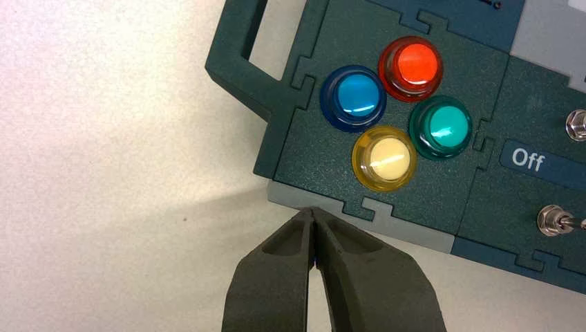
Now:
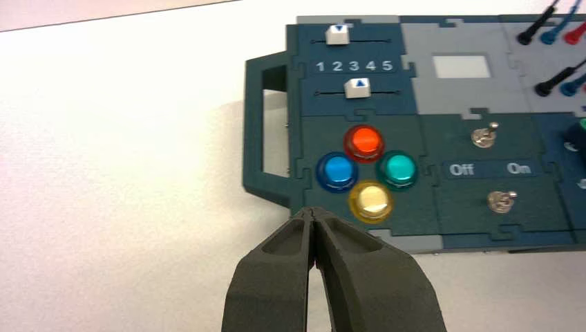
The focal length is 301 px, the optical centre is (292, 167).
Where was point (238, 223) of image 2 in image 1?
[192, 142]
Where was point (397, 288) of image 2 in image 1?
on the gripper
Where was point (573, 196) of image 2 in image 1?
out of view
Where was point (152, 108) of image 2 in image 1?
out of view
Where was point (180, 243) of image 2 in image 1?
[114, 169]
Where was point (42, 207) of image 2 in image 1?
out of view
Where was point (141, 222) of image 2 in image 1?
[54, 140]
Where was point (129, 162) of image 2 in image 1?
[18, 49]
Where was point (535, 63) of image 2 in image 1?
out of view
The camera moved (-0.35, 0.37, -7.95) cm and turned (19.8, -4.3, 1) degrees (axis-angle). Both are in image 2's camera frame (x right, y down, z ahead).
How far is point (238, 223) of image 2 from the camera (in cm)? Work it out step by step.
Match in image 1: (192, 142)
Lens distortion: small
With the camera's turn undone = (192, 142) rotated by (-19.8, 4.3, -1) degrees = (214, 249)
Parallax in y = 249 - 223 = 26 px
Pixels from centre = 249 - 167 = 82 px
Depth = (focal length · move down - pixels from centre · move ahead) / parallax = (301 · 0.37 - 82 · (-7.95)) / 26 = (111.37 - (-651.9)) / 26 = 763.27 / 26 = 29.4 cm
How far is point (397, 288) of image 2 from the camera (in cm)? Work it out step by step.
Match in image 1: it moves with the camera, so can't triangulate
Depth by eye ≈ 7.1 cm
